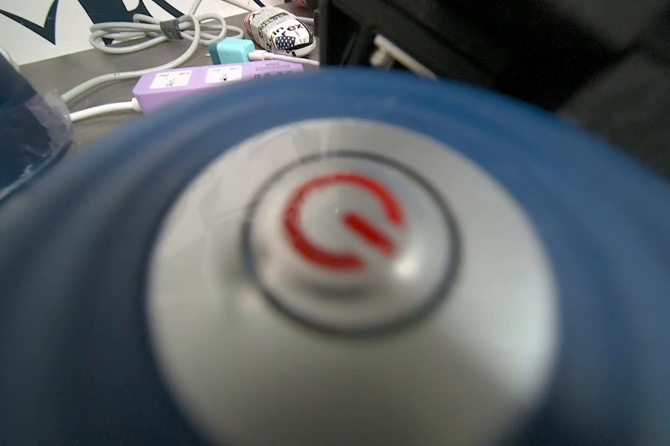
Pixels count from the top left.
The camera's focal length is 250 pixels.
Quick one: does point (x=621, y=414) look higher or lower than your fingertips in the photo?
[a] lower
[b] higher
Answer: a
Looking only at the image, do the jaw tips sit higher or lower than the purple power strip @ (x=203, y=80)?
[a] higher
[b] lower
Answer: b
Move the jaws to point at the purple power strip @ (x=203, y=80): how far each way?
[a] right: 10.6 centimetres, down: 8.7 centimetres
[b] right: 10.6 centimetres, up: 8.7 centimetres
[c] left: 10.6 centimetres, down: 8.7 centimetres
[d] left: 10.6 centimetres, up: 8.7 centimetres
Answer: d
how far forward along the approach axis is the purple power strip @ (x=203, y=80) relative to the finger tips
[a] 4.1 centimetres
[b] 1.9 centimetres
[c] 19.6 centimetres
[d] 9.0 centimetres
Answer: c
